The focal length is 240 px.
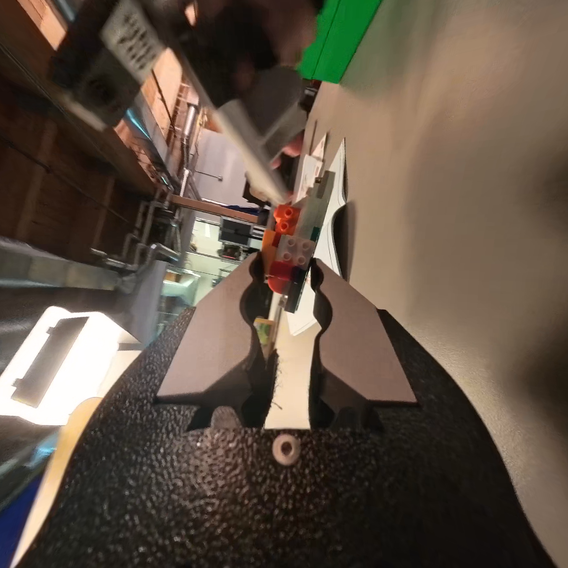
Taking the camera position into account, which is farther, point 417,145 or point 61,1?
point 61,1

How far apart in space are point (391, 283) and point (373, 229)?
0.063 metres

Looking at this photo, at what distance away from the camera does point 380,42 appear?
278 mm

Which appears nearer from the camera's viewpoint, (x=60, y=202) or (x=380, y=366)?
(x=380, y=366)

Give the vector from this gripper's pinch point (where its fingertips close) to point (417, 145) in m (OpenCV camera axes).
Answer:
(0.094, -0.083, 0.017)

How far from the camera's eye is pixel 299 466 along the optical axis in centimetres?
4.7

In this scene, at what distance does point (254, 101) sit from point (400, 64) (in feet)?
0.559

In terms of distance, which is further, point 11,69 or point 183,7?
point 11,69

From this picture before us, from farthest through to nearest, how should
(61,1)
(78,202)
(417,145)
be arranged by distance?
(78,202)
(61,1)
(417,145)

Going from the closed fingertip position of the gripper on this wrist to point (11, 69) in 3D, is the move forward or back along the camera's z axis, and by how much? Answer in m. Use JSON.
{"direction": "forward", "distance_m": 2.045}

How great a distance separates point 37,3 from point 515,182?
4464mm

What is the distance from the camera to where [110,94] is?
0.176 meters

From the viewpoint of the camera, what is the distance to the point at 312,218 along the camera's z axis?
0.129 m

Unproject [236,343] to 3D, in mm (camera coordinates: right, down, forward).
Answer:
(-16, 20, 79)

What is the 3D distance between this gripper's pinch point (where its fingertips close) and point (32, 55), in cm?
337.9

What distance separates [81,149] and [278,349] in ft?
15.188

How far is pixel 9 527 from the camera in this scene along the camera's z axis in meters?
1.231

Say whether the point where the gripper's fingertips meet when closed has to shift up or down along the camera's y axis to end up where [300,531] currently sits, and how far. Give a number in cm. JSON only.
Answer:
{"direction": "down", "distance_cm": 5.6}

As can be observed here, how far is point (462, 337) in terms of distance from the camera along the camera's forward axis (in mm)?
107

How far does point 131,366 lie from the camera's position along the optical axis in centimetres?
7.1

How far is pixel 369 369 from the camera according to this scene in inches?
2.78

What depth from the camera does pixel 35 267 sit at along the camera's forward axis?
234.3 cm

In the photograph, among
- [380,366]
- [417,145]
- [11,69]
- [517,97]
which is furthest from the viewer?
[11,69]

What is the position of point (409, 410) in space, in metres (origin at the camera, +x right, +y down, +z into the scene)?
(0.032, 0.032, 0.061)

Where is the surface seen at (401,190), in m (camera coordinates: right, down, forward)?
(0.087, -0.068, 0.175)

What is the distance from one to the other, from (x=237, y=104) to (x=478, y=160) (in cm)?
13.1

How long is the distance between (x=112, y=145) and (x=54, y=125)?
65.9 cm
